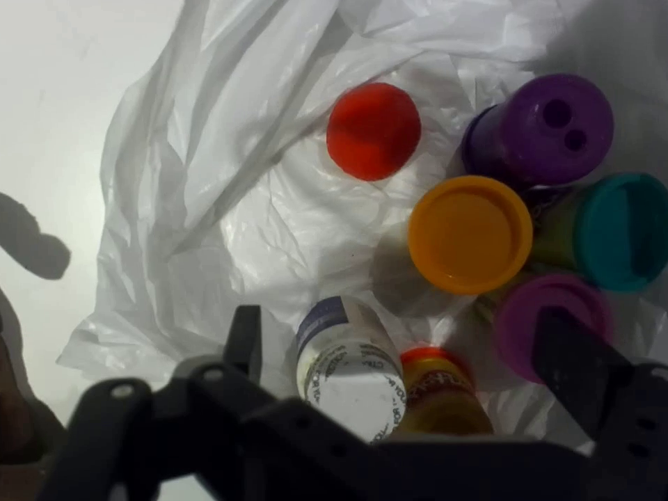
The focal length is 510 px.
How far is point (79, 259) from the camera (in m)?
0.28
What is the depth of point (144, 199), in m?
0.21
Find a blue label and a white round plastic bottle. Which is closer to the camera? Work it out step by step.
Blue label: pixel (327, 315), depth ≈ 24.3 cm
White round plastic bottle: pixel (348, 376), depth ≈ 19.8 cm
Comparison: 19.8 < 24.3
Closer: white round plastic bottle
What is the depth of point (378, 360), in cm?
19.8
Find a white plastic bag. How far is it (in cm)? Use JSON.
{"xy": [243, 225], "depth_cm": 26.7}
